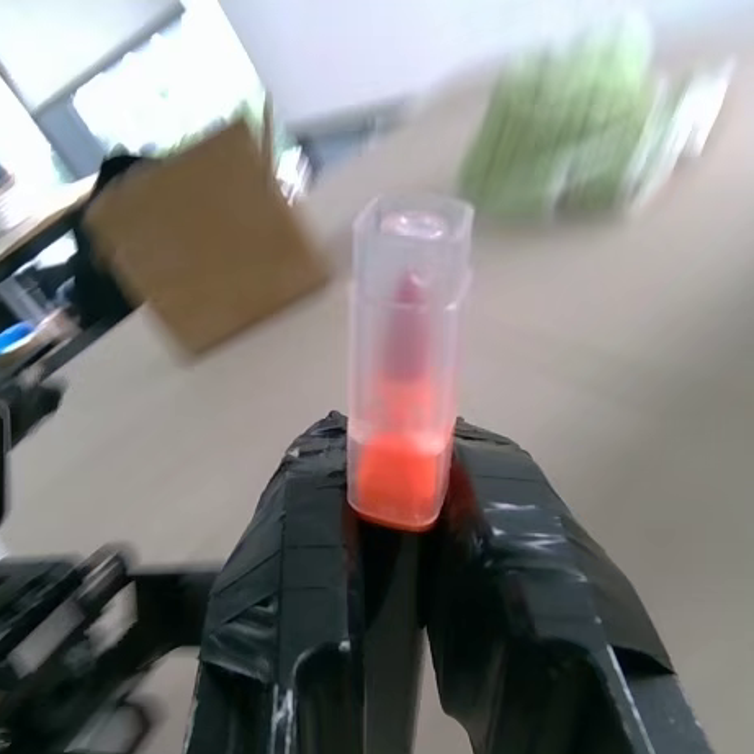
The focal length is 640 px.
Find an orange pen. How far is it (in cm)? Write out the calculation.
Pixel: (411, 354)
Edge pixels: (398, 526), (415, 196)
Span in the image = √((415 − 398)² + (526 − 196)²) = 330 px
True span ≈ 3.4 cm
Distance = focal length × true span ÷ span in the image = 640 × 3.4 ÷ 330 = 6.6 cm
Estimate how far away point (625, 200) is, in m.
0.357
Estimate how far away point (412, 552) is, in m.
0.069
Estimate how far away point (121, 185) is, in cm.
46.1
